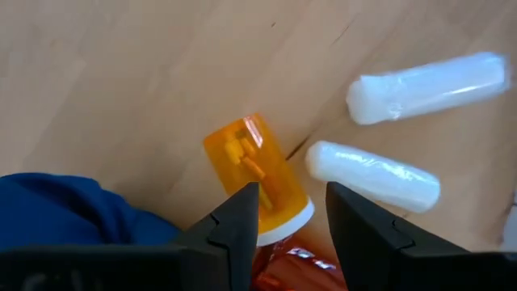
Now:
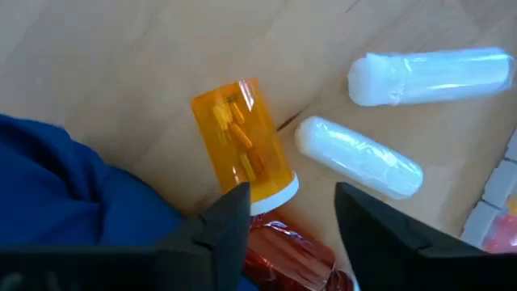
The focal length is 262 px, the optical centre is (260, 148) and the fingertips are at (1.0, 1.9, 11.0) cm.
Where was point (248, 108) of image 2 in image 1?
[256, 142]
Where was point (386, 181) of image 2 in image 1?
[402, 195]
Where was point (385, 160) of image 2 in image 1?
[397, 174]
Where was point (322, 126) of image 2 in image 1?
[329, 149]
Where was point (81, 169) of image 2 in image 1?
[111, 215]
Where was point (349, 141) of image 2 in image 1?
[357, 159]
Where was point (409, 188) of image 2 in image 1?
[427, 200]
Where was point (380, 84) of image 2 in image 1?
[377, 102]
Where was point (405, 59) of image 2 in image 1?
[398, 76]
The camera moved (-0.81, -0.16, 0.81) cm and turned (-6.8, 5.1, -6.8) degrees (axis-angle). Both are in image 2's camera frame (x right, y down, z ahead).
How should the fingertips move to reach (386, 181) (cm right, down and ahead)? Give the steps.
Same point in image 1: (402, 195)
Lens distortion: small
Corrected for the turn = (402, 195) rotated by (6.8, -5.1, 6.8) degrees = (367, 176)
Shift in x = 367 - 386 = -19 px
Pixels from centre = 367 - 260 = 107 px
Depth = (focal length * move right - pixels from centre * move ahead) / shift = (262 * (-0.81) - 107 * 0.81) / (-19) = (-212.22 - 86.67) / (-19) = -298.89 / (-19) = 15.7 cm
Right of the camera = (x - centre x) * depth / focal length = (386 - 260) * 15.7 / 262 = 7.6 cm
Down from the camera = (y - centre y) * depth / focal length = (181 - 148) * 15.7 / 262 = 2.0 cm
From the fingertips = (right, down, depth) - fingertips = (7.6, 2.0, 15.7) - (1.0, 1.9, 11.0) = (6.6, 0.1, 4.7) cm
Between the fingers? no
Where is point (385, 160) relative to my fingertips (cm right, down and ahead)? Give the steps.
Same point in image 1: (397, 174)
Lens distortion: small
Corrected for the turn = (397, 174) rotated by (6.8, -5.1, 6.8) degrees = (366, 156)
Shift in x = 366 - 385 = -19 px
Pixels from centre = 366 - 260 = 106 px
Depth = (focal length * move right - pixels from centre * move ahead) / shift = (262 * (-0.81) - 106 * 0.81) / (-19) = (-212.22 - 85.86) / (-19) = -298.08 / (-19) = 15.7 cm
Right of the camera = (x - centre x) * depth / focal length = (385 - 260) * 15.7 / 262 = 7.5 cm
Down from the camera = (y - centre y) * depth / focal length = (160 - 148) * 15.7 / 262 = 0.7 cm
From the fingertips = (right, down, depth) - fingertips = (7.5, 0.7, 15.7) - (1.0, 1.9, 11.0) = (6.5, -1.2, 4.7) cm
Between the fingers? no
